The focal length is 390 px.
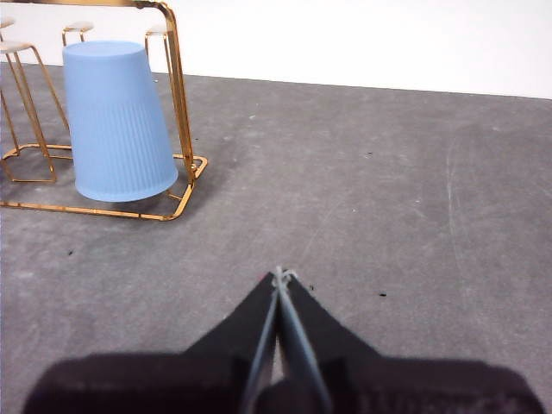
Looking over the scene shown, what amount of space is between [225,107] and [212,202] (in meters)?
0.269

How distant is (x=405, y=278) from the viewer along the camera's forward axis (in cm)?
30.5

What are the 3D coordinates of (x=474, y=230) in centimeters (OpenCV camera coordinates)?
(17.7, 2.3, 36.0)

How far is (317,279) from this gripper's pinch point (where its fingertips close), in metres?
0.182

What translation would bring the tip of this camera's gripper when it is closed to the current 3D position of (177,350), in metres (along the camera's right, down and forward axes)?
(-0.067, 0.061, 0.121)

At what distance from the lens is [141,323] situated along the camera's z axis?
10.24 inches

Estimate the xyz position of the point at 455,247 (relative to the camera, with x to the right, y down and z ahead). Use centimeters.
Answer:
(15.0, 3.6, 33.9)

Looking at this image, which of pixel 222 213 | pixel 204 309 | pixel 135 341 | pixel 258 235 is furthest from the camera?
pixel 222 213

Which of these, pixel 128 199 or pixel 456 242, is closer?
pixel 128 199

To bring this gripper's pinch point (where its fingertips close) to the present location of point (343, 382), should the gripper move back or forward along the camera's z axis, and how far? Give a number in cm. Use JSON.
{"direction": "back", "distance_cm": 6.5}

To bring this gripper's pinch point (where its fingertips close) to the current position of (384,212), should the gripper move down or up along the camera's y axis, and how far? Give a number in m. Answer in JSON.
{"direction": "up", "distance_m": 0.023}

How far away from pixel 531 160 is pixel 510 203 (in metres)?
0.124

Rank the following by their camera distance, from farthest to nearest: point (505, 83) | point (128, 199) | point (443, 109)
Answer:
point (505, 83) → point (443, 109) → point (128, 199)

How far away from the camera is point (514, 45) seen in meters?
0.651

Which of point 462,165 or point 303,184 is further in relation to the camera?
point 462,165

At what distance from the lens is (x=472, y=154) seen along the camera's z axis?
49.3 centimetres

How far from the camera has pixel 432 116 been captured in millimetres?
602

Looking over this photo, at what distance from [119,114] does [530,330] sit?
0.324 metres

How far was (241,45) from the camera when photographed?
714mm

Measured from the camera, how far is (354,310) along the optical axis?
27.7 centimetres

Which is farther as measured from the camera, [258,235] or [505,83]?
[505,83]

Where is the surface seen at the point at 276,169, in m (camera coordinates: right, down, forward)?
(-0.008, -0.042, 0.448)

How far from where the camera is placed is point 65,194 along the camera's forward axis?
387 mm

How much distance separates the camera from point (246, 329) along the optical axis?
8.9cm

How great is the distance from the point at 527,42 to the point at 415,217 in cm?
48.1

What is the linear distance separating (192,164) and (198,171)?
0.017 m

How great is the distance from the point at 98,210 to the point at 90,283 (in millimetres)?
95
